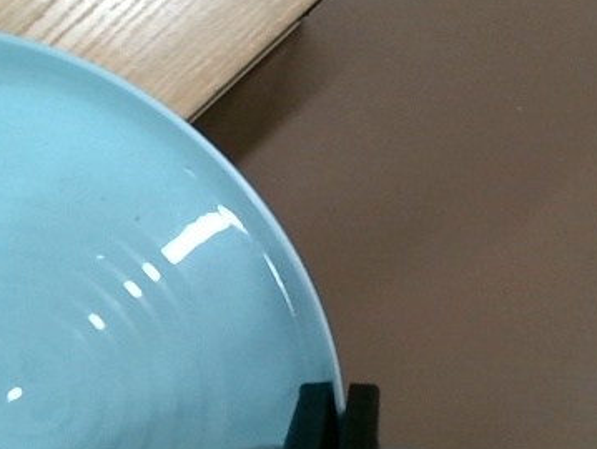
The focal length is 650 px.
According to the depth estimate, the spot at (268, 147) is 373 millimeters from the camera.
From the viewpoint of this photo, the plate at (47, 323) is 171 millimeters away.
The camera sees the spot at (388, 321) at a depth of 401 millimeters.
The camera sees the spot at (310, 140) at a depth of 375 millimeters.
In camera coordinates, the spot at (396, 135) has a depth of 381 millimeters.
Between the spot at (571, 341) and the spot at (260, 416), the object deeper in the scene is the spot at (571, 341).
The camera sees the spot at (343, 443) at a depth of 133 millimeters.
